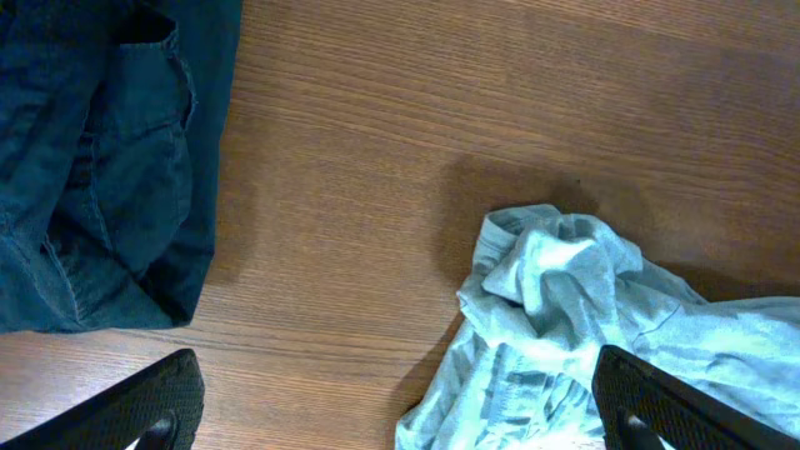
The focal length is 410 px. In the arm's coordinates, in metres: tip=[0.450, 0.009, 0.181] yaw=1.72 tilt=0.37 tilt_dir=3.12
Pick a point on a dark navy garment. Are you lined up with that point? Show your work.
Dark navy garment: at (118, 64)
Spot straight below the gripper: (382, 249)
Gap right in the picture ≈ -0.126 m
Gap up in the picture ≈ 0.100 m
Picture right, in the arm's axes = (cos(yaw), sin(yaw)) = (cos(1.72), sin(1.72)) = (-0.149, 0.989)
Picture up, in the arm's axes = (-sin(yaw), cos(yaw)) = (-0.989, -0.149)
Move = gap right * picture right + gap up * picture up = -0.126 * (-0.149, 0.989) + 0.100 * (-0.989, -0.149) = (-0.080, -0.140) m
Target = tip + move = (0.450, 0.009) + (-0.080, -0.140) = (0.370, -0.131) m
Length of the move = sqrt((-0.080)^2 + (-0.140)^2) = 0.161 m
Lined up (within 0.02 m)? 0.161 >= 0.02, so no
